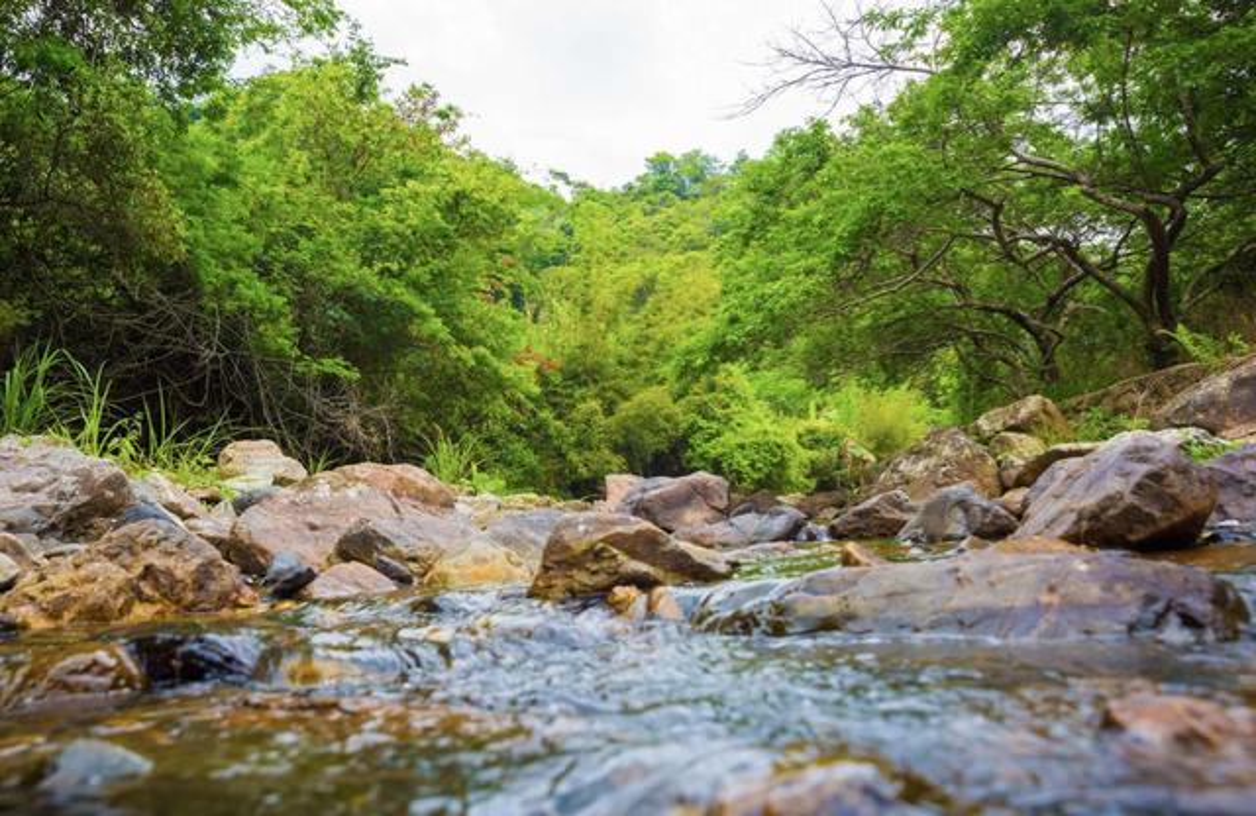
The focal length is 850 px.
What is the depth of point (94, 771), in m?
1.904
